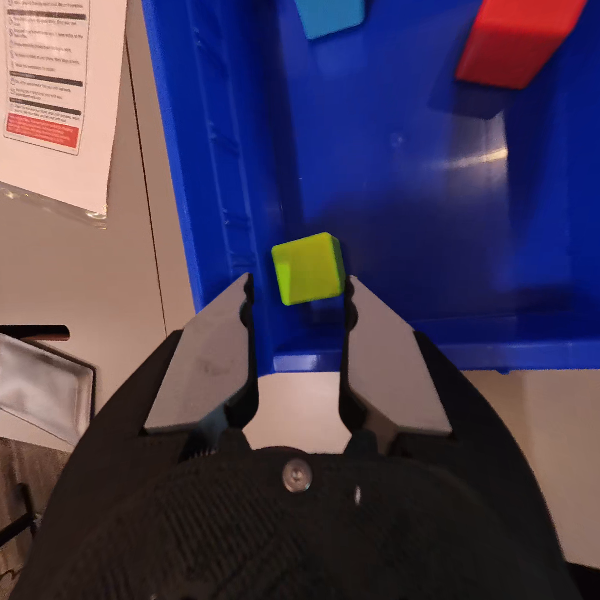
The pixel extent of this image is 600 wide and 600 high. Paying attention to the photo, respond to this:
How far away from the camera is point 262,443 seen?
24.5 cm

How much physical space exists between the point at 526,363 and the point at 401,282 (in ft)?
0.28

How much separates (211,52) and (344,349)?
0.18m

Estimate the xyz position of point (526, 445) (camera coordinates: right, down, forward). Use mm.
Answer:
(160, 103, 177)

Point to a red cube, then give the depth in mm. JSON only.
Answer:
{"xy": [515, 45], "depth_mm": 126}

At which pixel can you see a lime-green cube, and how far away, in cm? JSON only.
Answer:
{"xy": [306, 269], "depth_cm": 16.4}

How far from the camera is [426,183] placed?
0.17 metres

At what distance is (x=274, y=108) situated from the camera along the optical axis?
19.8cm

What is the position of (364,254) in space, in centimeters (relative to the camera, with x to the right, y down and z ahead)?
(4.9, -3.5, 19.3)

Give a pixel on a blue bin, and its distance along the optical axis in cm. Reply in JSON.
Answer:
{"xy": [405, 201], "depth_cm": 18.0}

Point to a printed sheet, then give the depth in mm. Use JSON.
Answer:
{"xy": [49, 81], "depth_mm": 268}

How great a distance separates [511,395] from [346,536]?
196 millimetres

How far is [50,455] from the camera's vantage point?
1.63 m

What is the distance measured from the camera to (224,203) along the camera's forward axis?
143mm

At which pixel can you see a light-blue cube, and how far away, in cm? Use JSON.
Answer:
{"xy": [330, 16], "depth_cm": 16.5}

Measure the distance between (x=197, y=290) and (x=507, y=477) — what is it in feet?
0.41

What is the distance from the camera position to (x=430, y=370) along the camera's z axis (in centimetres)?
7.7

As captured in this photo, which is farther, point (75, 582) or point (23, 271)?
point (23, 271)

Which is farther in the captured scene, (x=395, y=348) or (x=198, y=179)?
(x=198, y=179)

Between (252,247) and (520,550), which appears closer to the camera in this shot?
(520,550)

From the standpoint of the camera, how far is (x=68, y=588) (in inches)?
1.47

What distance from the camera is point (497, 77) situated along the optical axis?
147mm
